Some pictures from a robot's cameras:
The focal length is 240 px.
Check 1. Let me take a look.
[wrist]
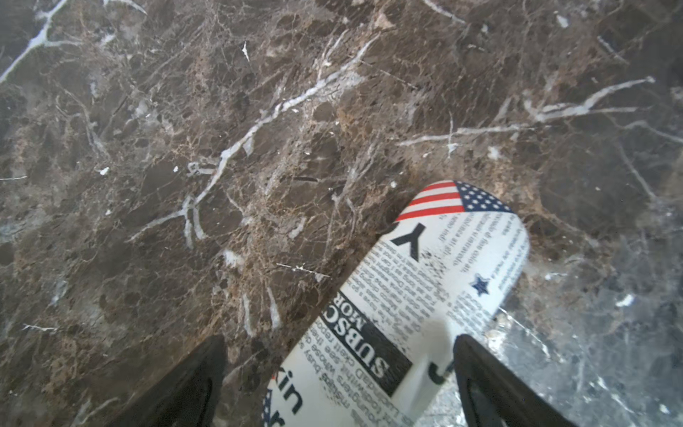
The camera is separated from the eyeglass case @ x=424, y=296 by 11 cm.
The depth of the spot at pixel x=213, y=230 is 16 cm.
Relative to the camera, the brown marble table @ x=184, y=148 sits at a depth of 18 cm.
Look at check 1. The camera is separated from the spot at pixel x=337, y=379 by 11 cm.
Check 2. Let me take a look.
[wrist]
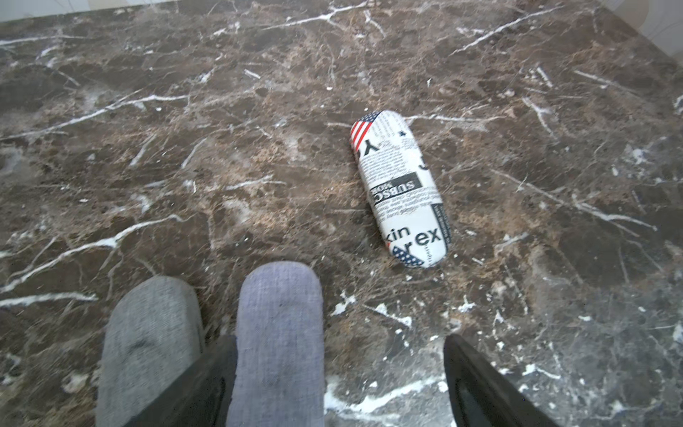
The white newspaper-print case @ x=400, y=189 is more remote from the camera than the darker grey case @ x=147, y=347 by 6 cm.
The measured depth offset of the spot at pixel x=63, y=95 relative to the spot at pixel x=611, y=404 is 10 cm.
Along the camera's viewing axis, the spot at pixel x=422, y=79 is 33 cm out.
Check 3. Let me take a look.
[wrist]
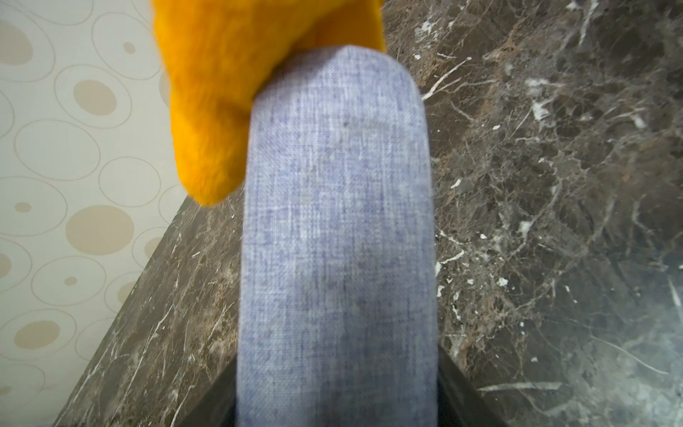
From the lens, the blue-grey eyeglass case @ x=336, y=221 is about 7 cm away.
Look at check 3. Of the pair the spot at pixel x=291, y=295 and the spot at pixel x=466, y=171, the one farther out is the spot at pixel x=466, y=171.
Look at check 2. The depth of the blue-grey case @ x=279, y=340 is 16 cm.
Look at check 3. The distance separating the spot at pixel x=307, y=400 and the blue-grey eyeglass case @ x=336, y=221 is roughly 4 cm.
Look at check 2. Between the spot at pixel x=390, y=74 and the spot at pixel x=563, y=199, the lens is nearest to the spot at pixel x=563, y=199.
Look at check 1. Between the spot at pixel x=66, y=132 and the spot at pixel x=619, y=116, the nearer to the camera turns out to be the spot at pixel x=619, y=116.
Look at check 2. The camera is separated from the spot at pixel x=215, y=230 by 23 cm.
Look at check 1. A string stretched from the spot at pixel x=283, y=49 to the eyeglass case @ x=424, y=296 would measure 19 cm.
